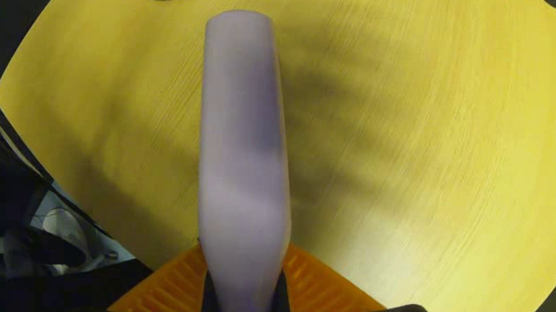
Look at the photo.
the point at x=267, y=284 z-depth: 9.8 cm
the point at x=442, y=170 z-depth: 23.2 cm
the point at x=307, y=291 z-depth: 9.8 cm
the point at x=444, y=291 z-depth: 22.5 cm
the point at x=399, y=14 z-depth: 23.9 cm
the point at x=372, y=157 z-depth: 24.0 cm
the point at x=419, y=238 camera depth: 23.2 cm
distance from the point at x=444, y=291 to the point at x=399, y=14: 31.8 cm
